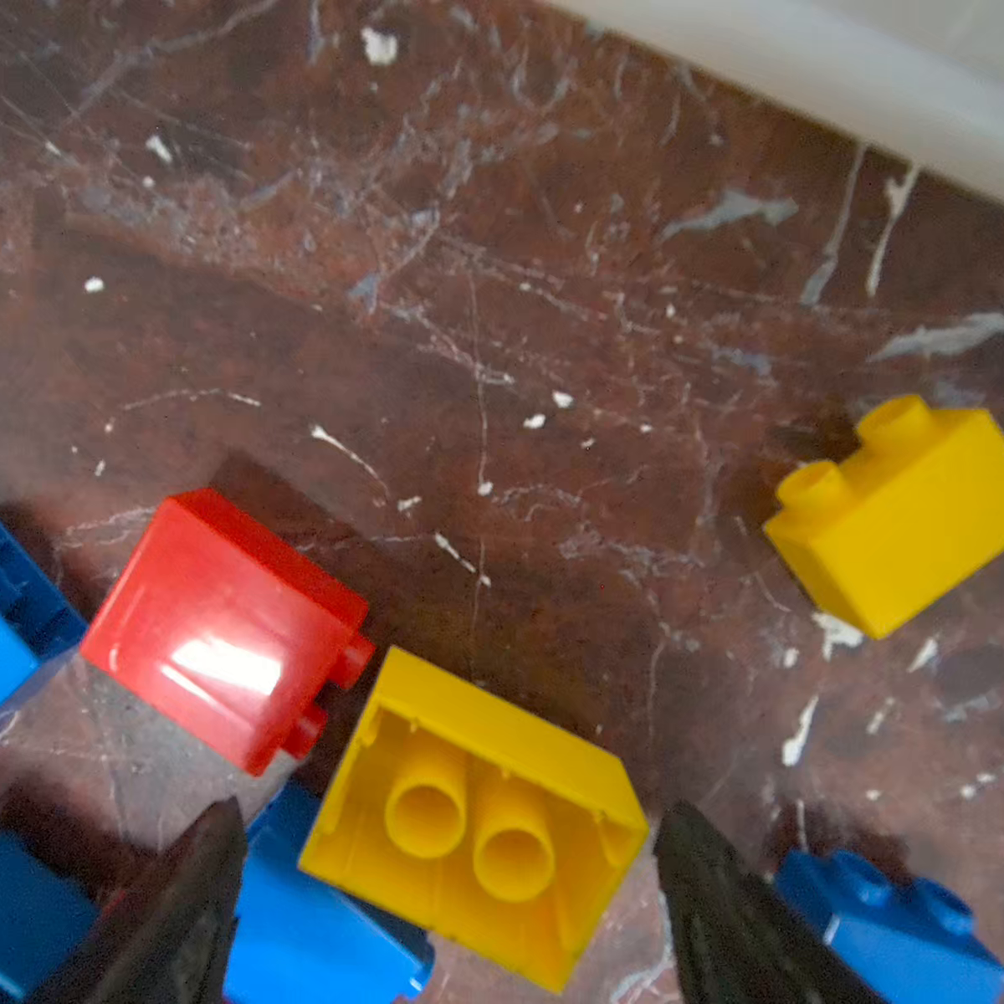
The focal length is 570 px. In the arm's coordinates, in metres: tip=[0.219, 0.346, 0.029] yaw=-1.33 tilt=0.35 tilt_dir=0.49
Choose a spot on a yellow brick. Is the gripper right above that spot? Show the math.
Yellow brick: pixel (494, 739)
Going straight down, the gripper lands at: (438, 827)
Gap right in the picture ≈ 0.010 m
Gap up in the picture ≈ 0.014 m
Picture right, in the arm's axes = (cos(yaw), sin(yaw)) = (cos(-1.33), sin(-1.33)) = (0.238, -0.971)
Picture up, in the arm's axes = (-sin(yaw), cos(yaw)) = (0.971, 0.238)
Move = gap right × picture right + gap up × picture up = 0.010 × (0.238, -0.971) + 0.014 × (0.971, 0.238) = (0.016, -0.006) m
New position = tip + move = (0.219, 0.346) + (0.016, -0.006) = (0.235, 0.340) m
Length of the move = √(0.016² + (-0.006)²) = 0.017 m
Lined up (within 0.02 m)? 0.017 < 0.02, so yes
